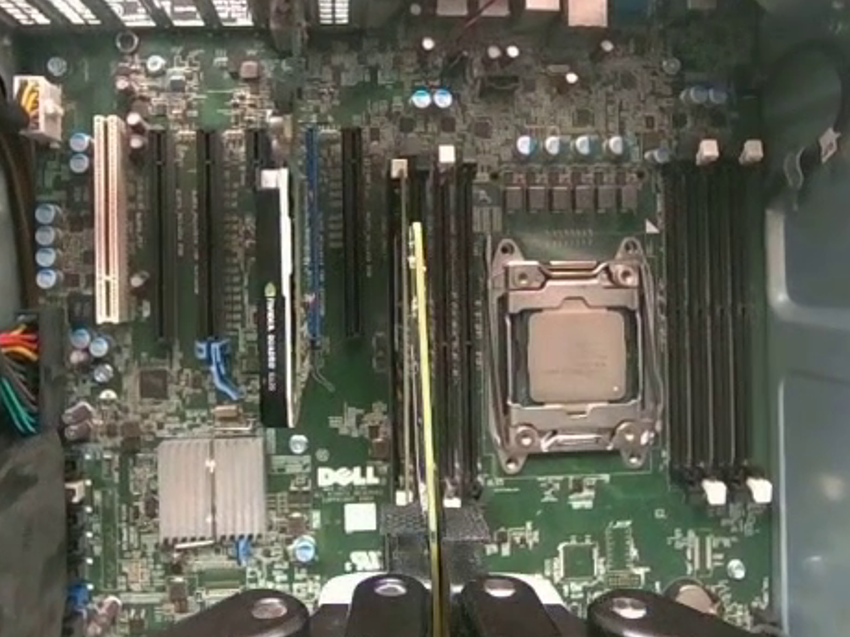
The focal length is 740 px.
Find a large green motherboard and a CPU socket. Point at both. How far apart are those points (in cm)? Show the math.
Large green motherboard: pixel (591, 521), depth ≈ 32.5 cm
CPU socket: pixel (575, 354), depth ≈ 31.8 cm
Offset in the image plane ≈ 7.6 cm
Depth offset = 32.5 − 31.8 = 0.7 cm
Distance = √(offset in the image plane² + depth offset²) = √(7.6² + 0.7²) = 7.6 cm
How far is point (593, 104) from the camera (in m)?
0.328
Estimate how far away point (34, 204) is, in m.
0.309
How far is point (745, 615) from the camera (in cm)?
32.8
